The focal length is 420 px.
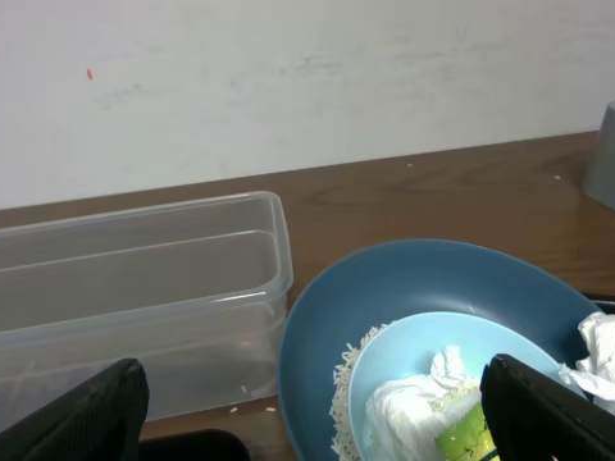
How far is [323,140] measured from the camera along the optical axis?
0.593 metres

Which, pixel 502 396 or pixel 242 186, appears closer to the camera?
pixel 502 396

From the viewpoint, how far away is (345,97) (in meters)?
0.566

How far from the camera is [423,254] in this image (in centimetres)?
28.9

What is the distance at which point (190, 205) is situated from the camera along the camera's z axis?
33.2 centimetres

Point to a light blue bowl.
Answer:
(505,347)

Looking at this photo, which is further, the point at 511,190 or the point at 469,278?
the point at 511,190

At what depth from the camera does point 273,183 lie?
58.3 cm

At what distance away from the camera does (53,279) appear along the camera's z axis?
34.7 centimetres

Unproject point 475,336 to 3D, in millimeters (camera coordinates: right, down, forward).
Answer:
(96, 60, 234)

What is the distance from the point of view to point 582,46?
55.7cm

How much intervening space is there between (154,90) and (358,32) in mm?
271

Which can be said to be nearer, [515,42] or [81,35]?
[81,35]

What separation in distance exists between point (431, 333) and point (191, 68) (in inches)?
17.69

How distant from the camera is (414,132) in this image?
1.964 ft

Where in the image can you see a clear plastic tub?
(95, 295)

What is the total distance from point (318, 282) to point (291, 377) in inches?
2.41

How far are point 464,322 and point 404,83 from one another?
415mm

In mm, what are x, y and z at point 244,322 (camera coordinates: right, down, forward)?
(-36, 52, 235)
